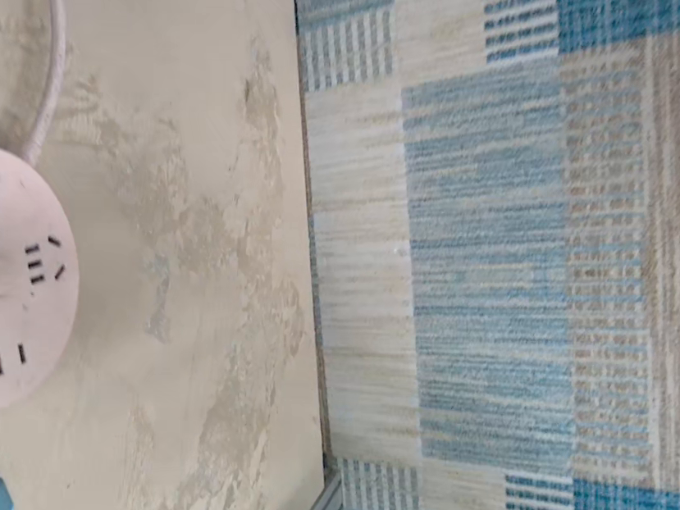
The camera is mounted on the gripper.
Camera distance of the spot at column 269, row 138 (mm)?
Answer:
approximately 551 millimeters
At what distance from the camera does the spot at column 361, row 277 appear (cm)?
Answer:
approximately 69.6 centimeters
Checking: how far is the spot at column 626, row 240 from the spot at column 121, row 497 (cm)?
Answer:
approximately 51.8 centimeters
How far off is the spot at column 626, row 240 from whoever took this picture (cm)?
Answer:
approximately 62.2 centimeters
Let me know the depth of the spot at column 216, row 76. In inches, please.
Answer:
approximately 17.6 inches
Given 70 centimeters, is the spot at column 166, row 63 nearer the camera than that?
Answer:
yes
